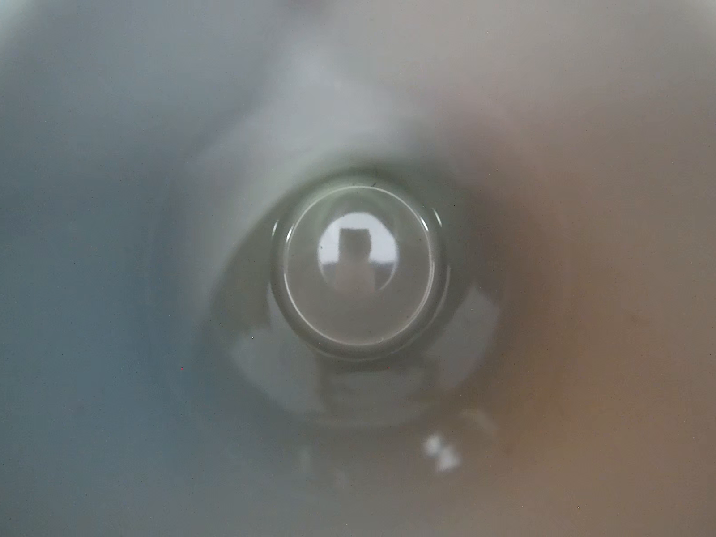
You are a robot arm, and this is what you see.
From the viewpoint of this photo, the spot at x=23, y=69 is 5.1 cm away.
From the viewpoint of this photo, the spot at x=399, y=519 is 5.9 cm away.
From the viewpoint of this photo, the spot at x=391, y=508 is 6.2 cm away.
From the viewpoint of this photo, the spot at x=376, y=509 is 6.2 cm away.
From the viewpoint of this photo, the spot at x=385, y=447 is 7.6 cm away.
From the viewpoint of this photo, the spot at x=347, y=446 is 7.7 cm away.
